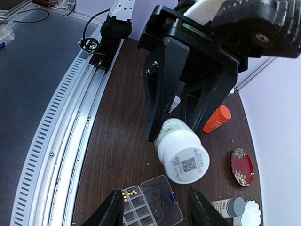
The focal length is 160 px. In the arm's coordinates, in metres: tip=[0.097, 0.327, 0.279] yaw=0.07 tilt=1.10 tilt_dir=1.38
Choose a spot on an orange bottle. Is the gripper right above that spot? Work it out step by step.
Orange bottle: pixel (217, 119)
Where the gripper would land: (97, 203)
Gap right in the image ≈ 0.316 m
Gap up in the image ≈ 0.252 m
Image right, in the arm's axes = (cos(yaw), sin(yaw)) = (cos(0.07), sin(0.07)) = (0.998, 0.070)
Image up, in the arm's axes = (-sin(yaw), cos(yaw)) = (-0.070, 0.998)
Move = gap right * image right + gap up * image up = 0.316 * (0.998, 0.070) + 0.252 * (-0.070, 0.998) = (0.298, 0.274) m
Target = tip + move = (0.097, 0.327) + (0.298, 0.274) = (0.395, 0.601) m
Distance to move = sqrt(0.298^2 + 0.274^2) = 0.405 m
Lined up (within 0.02 m)? 0.405 >= 0.02, so no
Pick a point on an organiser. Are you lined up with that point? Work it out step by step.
Organiser: pixel (155, 205)
Where the gripper would land: (97, 203)
Gap right in the image ≈ 0.135 m
Gap up in the image ≈ 0.008 m
Image right, in the arm's axes = (cos(yaw), sin(yaw)) = (cos(0.07), sin(0.07)) = (0.998, 0.070)
Image up, in the arm's axes = (-sin(yaw), cos(yaw)) = (-0.070, 0.998)
Move = gap right * image right + gap up * image up = 0.135 * (0.998, 0.070) + 0.008 * (-0.070, 0.998) = (0.134, 0.017) m
Target = tip + move = (0.097, 0.327) + (0.134, 0.017) = (0.231, 0.344) m
Distance to move = sqrt(0.134^2 + 0.017^2) = 0.135 m
Lined up (within 0.02 m)? 0.135 >= 0.02, so no
